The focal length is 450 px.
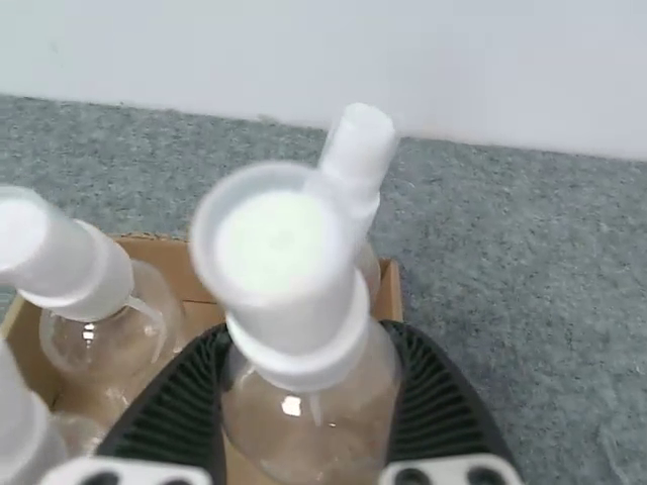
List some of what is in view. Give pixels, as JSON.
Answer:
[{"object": "capped bottle", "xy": [292, 413]}]

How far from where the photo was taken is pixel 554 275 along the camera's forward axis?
0.903 ft

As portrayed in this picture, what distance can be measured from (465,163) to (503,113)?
0.042 metres

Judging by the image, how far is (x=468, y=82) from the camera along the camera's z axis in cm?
30.3

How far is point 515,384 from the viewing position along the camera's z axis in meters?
0.233

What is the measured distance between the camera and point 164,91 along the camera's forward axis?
32.5 centimetres

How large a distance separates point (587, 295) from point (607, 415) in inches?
2.75

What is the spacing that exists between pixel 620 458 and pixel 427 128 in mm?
231

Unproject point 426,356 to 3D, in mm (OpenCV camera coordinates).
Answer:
(22, 27, 109)

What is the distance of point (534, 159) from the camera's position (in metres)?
0.335

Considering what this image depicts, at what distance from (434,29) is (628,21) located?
11.1 cm

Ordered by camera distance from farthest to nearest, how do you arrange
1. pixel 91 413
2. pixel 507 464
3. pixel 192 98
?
pixel 192 98 → pixel 91 413 → pixel 507 464

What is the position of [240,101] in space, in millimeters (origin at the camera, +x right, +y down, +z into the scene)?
(-67, -101, 327)

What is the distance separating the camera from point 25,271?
0.088 m

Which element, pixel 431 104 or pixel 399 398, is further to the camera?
pixel 431 104

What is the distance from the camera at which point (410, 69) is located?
29.9cm

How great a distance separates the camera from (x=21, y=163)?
0.984 ft

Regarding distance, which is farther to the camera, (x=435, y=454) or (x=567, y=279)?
(x=567, y=279)
